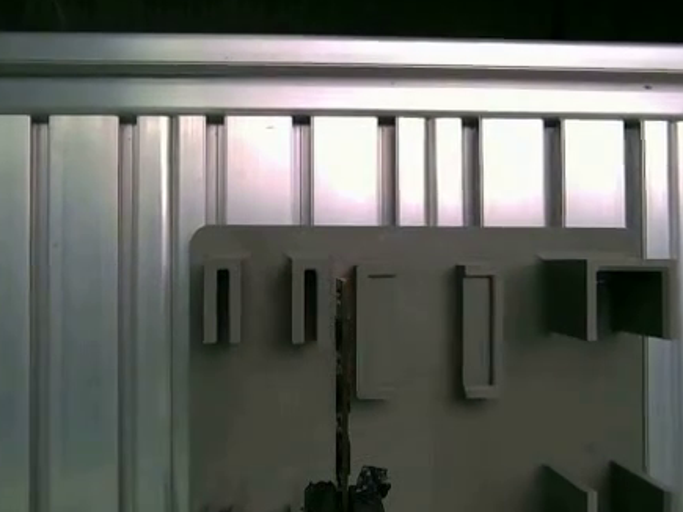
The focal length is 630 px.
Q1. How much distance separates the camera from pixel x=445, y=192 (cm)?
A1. 29.2 centimetres

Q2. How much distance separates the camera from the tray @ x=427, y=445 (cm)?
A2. 28.3 centimetres

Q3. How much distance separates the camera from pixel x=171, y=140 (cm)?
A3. 28.0 centimetres

